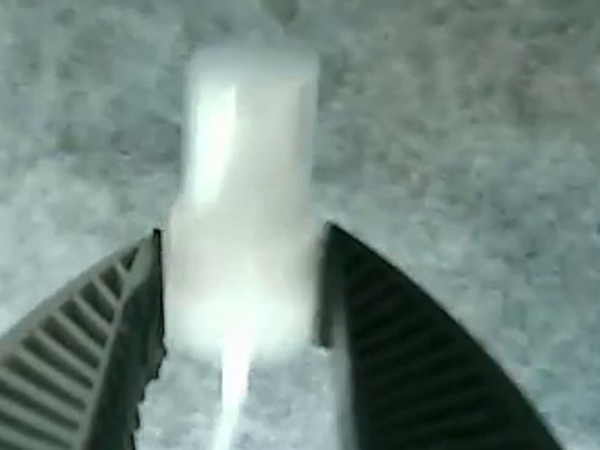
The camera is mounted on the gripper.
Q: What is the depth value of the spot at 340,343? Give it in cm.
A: Around 11.1cm.
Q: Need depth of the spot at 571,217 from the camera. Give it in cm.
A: I'd estimate 15.4cm.
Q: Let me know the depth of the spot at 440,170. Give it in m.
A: About 0.147m from the camera.
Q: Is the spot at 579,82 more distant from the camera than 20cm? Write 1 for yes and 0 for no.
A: 0
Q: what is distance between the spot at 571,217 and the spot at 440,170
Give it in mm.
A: About 27mm apart.
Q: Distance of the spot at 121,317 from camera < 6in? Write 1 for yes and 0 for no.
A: 1
